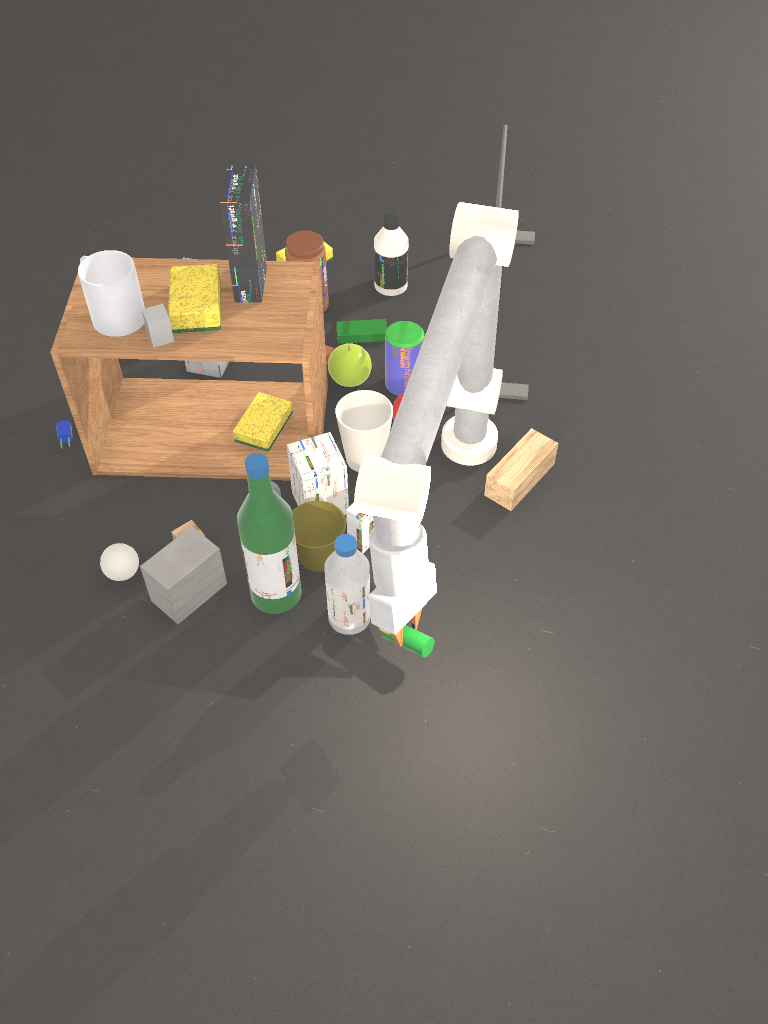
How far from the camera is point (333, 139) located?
230.1cm

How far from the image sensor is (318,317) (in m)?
1.611

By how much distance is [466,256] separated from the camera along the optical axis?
1.303 metres

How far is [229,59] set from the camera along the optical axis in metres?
2.515

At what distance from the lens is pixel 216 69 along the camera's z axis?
248.6 centimetres

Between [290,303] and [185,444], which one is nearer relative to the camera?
[290,303]

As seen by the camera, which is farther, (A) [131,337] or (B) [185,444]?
(B) [185,444]

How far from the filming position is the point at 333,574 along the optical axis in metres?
1.408

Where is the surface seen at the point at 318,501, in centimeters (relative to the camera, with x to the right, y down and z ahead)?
(-9.9, -1.6, 156.2)

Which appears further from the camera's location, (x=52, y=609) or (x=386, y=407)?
(x=386, y=407)

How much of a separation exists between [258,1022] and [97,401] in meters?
0.967

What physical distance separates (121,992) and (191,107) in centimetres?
190.6

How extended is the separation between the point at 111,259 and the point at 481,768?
0.886 metres

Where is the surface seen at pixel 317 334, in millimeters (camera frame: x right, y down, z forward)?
(-103, -275, 1603)

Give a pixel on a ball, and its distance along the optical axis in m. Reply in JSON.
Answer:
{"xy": [119, 562], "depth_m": 1.528}

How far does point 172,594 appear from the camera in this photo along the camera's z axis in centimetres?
146.4

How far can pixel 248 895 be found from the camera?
4.192 feet

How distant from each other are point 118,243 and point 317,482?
83.5 centimetres

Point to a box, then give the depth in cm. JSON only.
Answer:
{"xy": [318, 471], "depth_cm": 154.8}
